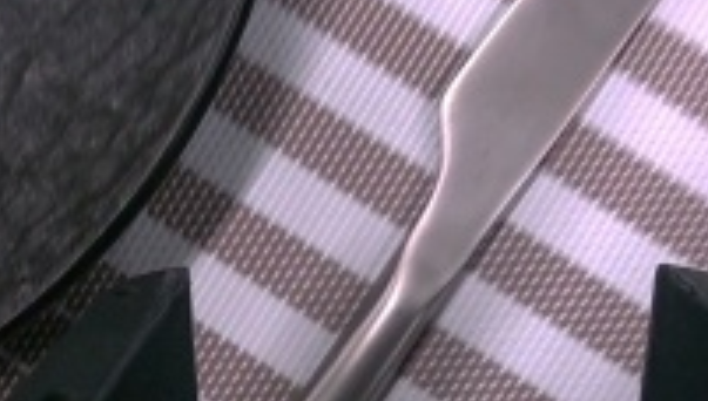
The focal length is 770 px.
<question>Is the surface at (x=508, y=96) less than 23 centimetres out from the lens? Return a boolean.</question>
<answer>true</answer>
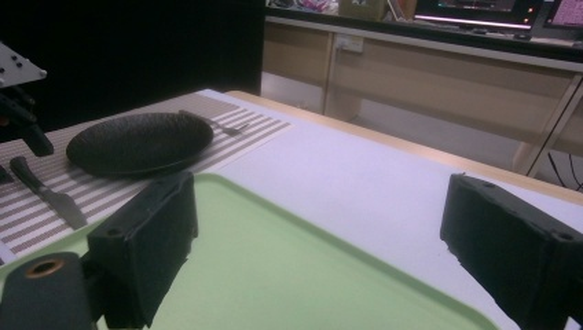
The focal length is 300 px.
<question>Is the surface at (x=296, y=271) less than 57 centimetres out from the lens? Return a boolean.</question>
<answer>true</answer>
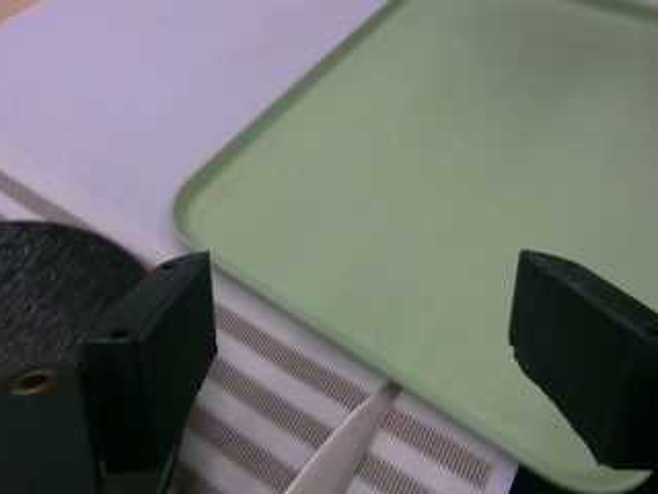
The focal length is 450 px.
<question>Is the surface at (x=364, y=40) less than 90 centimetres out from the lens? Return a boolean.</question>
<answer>true</answer>
